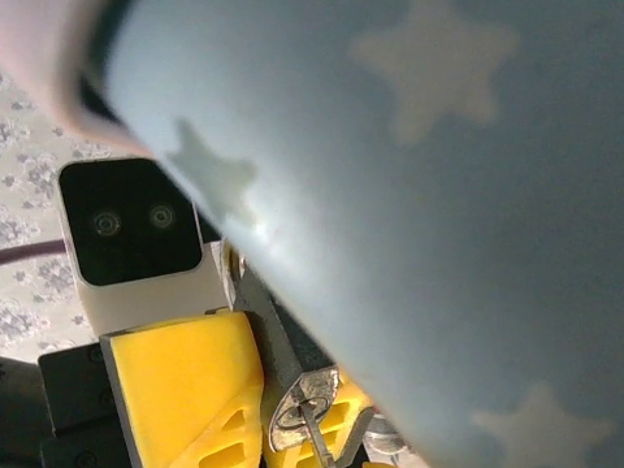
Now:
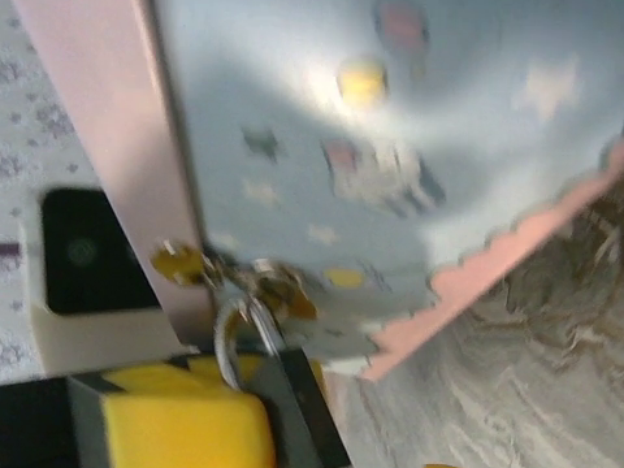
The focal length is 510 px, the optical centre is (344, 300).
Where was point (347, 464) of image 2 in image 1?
moved
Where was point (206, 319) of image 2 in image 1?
moved
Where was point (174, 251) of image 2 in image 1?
moved
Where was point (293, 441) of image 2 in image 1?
moved
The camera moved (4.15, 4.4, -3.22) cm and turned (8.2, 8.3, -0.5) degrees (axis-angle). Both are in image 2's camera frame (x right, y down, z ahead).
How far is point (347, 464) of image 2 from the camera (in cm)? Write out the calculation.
Same point in image 1: it moved, so can't triangulate
Depth: about 9.7 cm
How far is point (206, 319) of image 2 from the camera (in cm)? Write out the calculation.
Same point in image 1: it moved, so can't triangulate
Depth: about 13.9 cm
